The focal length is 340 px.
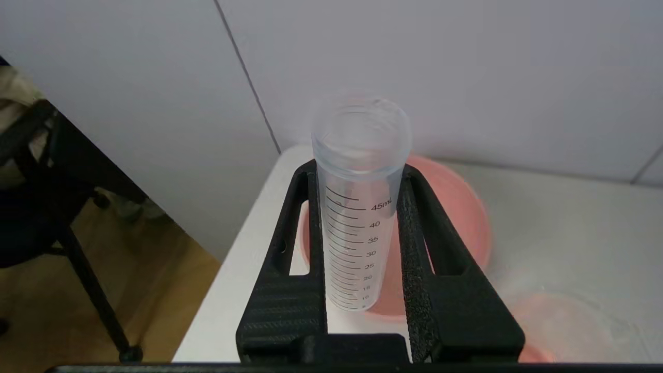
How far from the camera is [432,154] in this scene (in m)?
0.40

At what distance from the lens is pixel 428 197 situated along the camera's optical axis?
105 millimetres

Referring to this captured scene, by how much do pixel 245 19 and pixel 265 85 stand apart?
0.08 metres

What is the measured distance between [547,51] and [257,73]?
0.28 metres

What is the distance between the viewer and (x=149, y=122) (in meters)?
0.51

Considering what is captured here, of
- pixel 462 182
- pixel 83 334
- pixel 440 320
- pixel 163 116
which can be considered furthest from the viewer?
pixel 83 334

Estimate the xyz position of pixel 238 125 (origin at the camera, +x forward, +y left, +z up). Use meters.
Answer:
(0.458, 0.123, 0.081)

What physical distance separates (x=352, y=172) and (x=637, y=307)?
312 millimetres

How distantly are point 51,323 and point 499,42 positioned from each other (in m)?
1.76

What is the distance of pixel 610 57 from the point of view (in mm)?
252

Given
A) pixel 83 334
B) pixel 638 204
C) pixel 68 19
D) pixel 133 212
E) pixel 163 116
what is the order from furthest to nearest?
pixel 133 212 → pixel 83 334 → pixel 163 116 → pixel 68 19 → pixel 638 204

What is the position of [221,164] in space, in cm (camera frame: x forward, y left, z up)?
(56.0, 17.8, 3.3)

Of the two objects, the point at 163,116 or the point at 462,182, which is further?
the point at 163,116

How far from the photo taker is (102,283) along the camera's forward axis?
4.499 feet

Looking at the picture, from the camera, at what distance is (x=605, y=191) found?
1.089 ft

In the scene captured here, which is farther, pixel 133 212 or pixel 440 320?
pixel 133 212

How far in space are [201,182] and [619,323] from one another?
61.8 centimetres

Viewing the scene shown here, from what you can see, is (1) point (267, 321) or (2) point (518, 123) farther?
(2) point (518, 123)

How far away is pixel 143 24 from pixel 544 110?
41.5cm

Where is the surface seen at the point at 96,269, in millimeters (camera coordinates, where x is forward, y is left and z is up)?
(1422, 995, -368)

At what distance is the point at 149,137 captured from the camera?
21.78 inches

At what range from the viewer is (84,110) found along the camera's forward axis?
0.54m

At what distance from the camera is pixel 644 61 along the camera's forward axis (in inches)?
9.76
